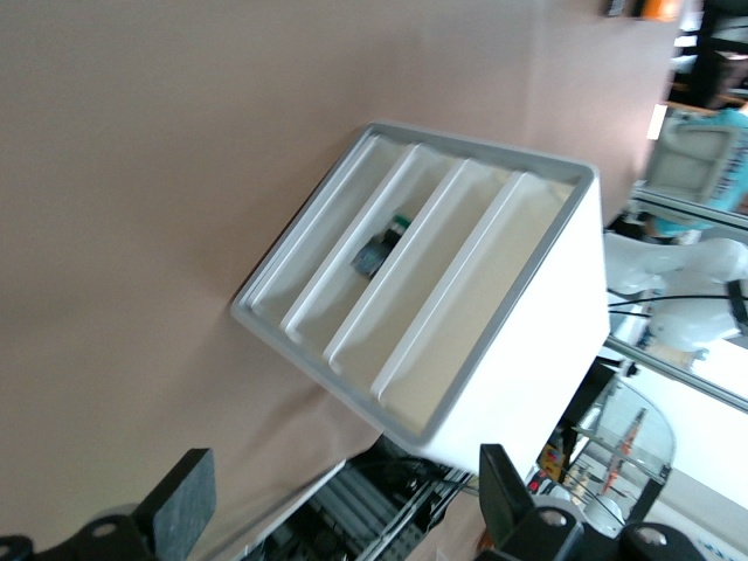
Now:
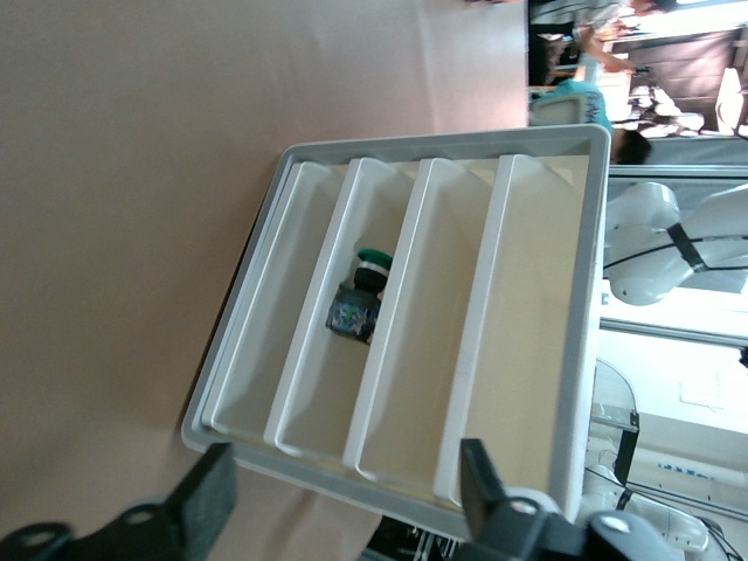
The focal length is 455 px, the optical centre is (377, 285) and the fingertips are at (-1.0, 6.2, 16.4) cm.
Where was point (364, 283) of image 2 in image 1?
[389, 240]
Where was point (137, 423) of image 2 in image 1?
[205, 287]
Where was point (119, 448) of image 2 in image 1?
[190, 298]
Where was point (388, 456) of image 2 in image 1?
[355, 361]
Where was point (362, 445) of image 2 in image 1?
[340, 347]
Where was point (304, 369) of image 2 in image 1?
[325, 287]
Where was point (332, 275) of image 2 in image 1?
[368, 226]
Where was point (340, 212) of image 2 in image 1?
[387, 181]
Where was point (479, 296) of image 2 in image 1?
[451, 273]
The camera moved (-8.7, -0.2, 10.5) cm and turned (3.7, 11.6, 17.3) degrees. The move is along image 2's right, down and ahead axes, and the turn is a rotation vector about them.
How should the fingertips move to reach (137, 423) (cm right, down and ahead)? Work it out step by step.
In image 1: (205, 287)
Lens distortion: small
With the camera's turn undone = (205, 287) rotated by (-3.7, -11.6, -17.3) degrees = (104, 390)
Parallax in x = 104 - 137 = -33 px
Pixels from centre = 104 - 377 = -273 px
Depth = (focal length × move right - pixels from centre × move ahead) / parallax = (455 × (-8.7) - (-273) × 10.5) / (-33) = (-3958.5 - (-2866.5)) / (-33) = -1092 / (-33) = 33.1 cm
Right of the camera ≈ -17.7 cm
Down from the camera ≈ 10.1 cm
Offset = (right, down, depth) - fingertips = (-17.7, 10.1, 33.1) - (-1.0, 6.2, 16.4) = (-16.7, 3.9, 16.7) cm
If I closed now, would that point be between the fingertips? no
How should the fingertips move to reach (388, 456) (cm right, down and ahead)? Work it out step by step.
In image 1: (355, 361)
Lens distortion: small
With the camera's turn undone = (355, 361) rotated by (-3.7, -11.6, -17.3) degrees = (290, 411)
Parallax in x = 290 - 388 = -98 px
Pixels from centre = 290 - 377 = -87 px
Depth = (focal length × move right - pixels from centre × move ahead) / parallax = (455 × (-8.7) - (-87) × 10.5) / (-98) = (-3958.5 - (-913.5)) / (-98) = -3045 / (-98) = 31.1 cm
Right of the camera = (x - centre x) × depth / focal length = (388 - 377) × 31.1 / 455 = 0.8 cm
Down from the camera = (y - centre y) × depth / focal length = (456 - 285) × 31.1 / 455 = 11.7 cm
Offset = (right, down, depth) - fingertips = (0.8, 11.7, 31.1) - (-1.0, 6.2, 16.4) = (1.8, 5.5, 14.7) cm
If I closed now, would that point be between the fingertips? no
